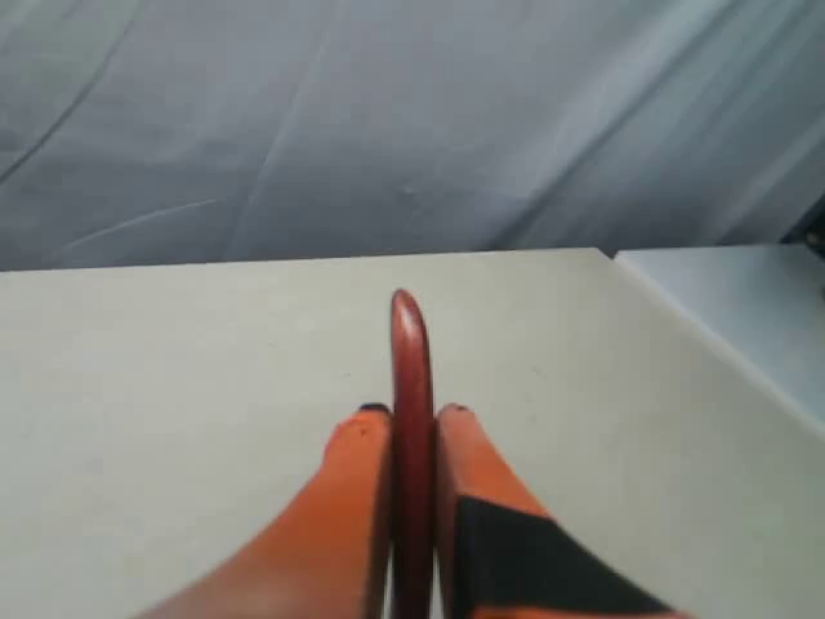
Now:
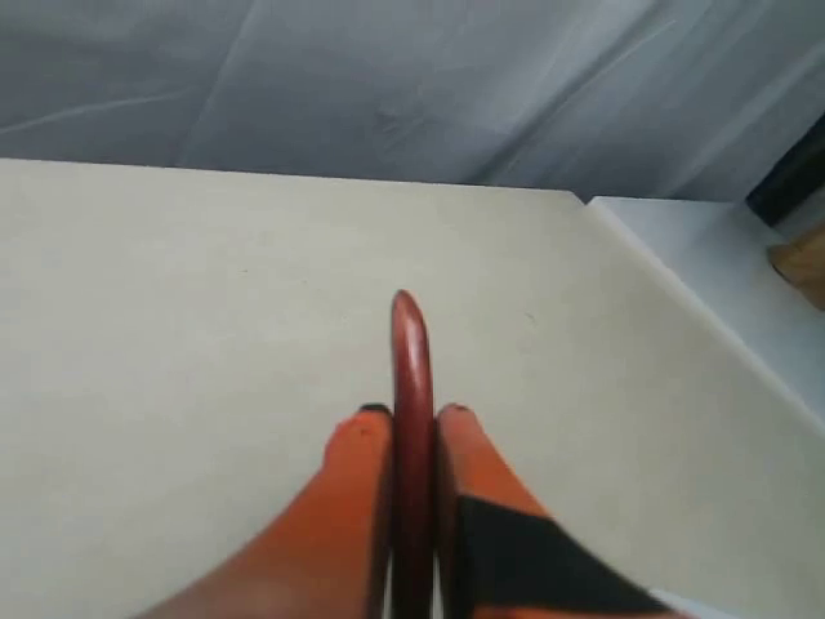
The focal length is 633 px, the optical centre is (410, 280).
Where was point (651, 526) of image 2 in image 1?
[649, 560]
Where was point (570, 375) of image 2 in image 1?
[577, 423]
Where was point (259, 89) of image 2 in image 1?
[294, 184]
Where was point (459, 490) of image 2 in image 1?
on the gripper
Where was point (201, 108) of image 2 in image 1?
[246, 204]
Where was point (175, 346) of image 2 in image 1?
[214, 407]
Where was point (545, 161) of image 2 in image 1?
[571, 220]
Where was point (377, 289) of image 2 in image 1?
[390, 351]
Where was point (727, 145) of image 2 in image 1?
[765, 188]
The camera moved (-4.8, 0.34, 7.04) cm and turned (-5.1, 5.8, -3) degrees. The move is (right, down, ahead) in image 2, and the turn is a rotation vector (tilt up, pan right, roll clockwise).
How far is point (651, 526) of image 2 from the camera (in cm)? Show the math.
Same point in image 1: (649, 560)
Lens distortion: small
Without the rotation = (649, 560) rotated by (5.1, -5.8, 3) degrees = (559, 497)
Disparity in x = 559 − 651 = -92 px
Pixels from centre = 559 − 410 = 149 px
Depth = (focal length × move right − pixels from centre × move ahead) / disparity = (633 × (-4.8) − 149 × 7.04) / (-92) = (-3038.4 − 1048.96) / (-92) = -4087.36 / (-92) = 44.4 cm
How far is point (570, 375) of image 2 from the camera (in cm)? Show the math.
Same point in image 1: (577, 423)
Lens distortion: small
Without the rotation = (577, 423) rotated by (5.1, -5.8, 3) degrees = (502, 369)
Disparity in x = 502 − 570 = -68 px
Pixels from centre = 502 − 410 = 92 px
Depth = (focal length × move right − pixels from centre × move ahead) / disparity = (633 × (-4.8) − 92 × 7.04) / (-68) = (-3038.4 − 647.68) / (-68) = -3686.08 / (-68) = 54.2 cm
